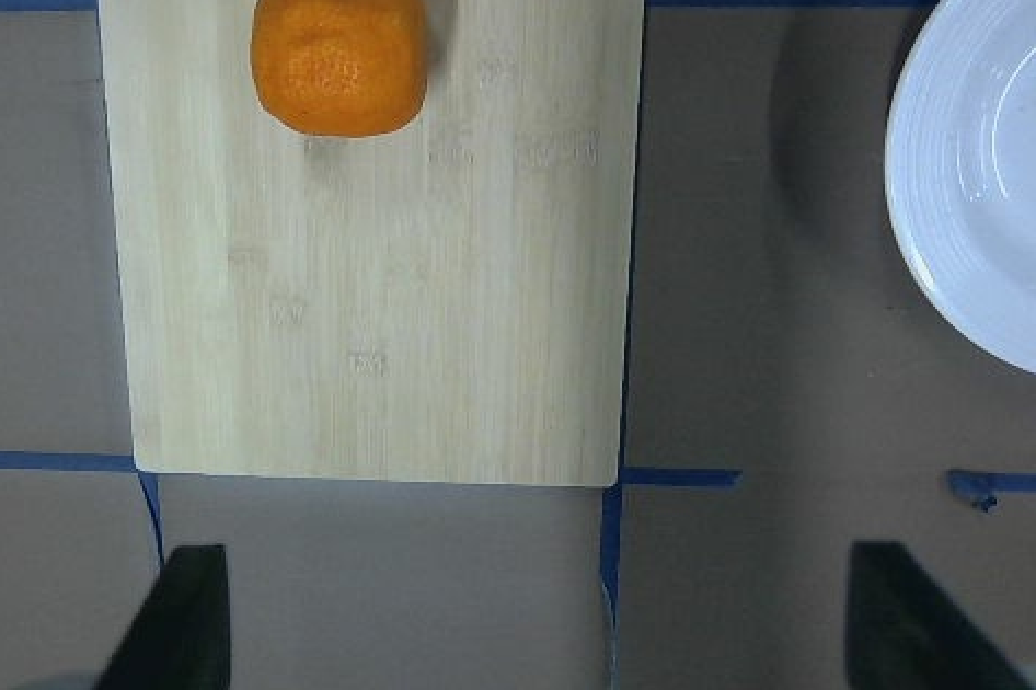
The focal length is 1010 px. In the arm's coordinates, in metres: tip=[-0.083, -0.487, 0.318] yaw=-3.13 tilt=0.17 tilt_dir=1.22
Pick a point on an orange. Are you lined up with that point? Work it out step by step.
Orange: at (340, 47)
Spot straight below the gripper: (518, 153)
Offset right in the image ≈ -0.068 m
Offset up in the image ≈ 0.056 m
Image right, in the arm's axes = (cos(yaw), sin(yaw)) = (cos(-3.13), sin(-3.13)) = (-1.000, -0.012)
Image up, in the arm's axes = (-sin(yaw), cos(yaw)) = (0.012, -1.000)
Move = offset right · image right + offset up · image up = -0.068 · (-1.000, -0.012) + 0.056 · (0.012, -1.000) = (0.069, -0.055) m
Goal = tip + move = (-0.083, -0.487) + (0.069, -0.055) = (-0.014, -0.542) m
Distance to move = √(0.069² + (-0.055)²) = 0.088 m
Lined up (within 0.02 m)? 0.088 ≥ 0.02, so no
